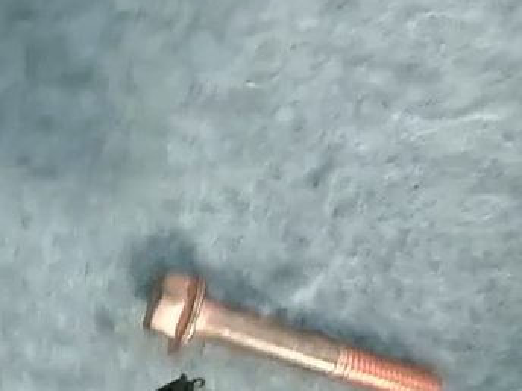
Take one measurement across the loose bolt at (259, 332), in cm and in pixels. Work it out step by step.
Real size ≈ 7.7 cm
Edge pixels: (151, 302), (441, 385)
Size in the image = √((441 - 151)² + (385 - 302)²) = 302 px
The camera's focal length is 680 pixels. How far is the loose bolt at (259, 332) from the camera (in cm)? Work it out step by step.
Distance from the camera = focal length · real size / size in the image = 680 · 7.7 / 302 = 17.3 cm
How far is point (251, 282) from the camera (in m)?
0.167
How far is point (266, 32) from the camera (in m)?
0.153
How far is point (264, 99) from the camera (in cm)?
15.6
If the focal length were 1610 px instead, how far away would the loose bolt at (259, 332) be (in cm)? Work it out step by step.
Distance from the camera = focal length · real size / size in the image = 1610 · 7.7 / 302 = 41.0 cm
